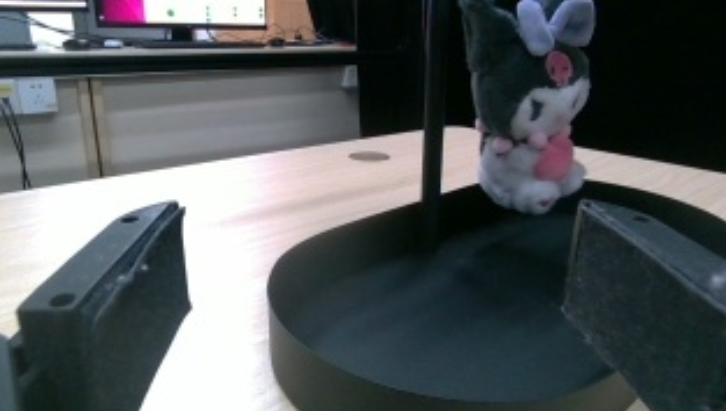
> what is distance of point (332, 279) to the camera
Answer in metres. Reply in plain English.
Point (332, 279) has a depth from the camera of 0.279 m.
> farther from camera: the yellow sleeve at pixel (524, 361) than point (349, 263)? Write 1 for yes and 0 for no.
The camera can't see the yellow sleeve from here.
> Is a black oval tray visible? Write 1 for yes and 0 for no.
1
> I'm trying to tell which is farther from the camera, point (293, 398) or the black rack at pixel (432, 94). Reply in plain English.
Of point (293, 398) and the black rack at pixel (432, 94), the camera is farther from the black rack at pixel (432, 94).
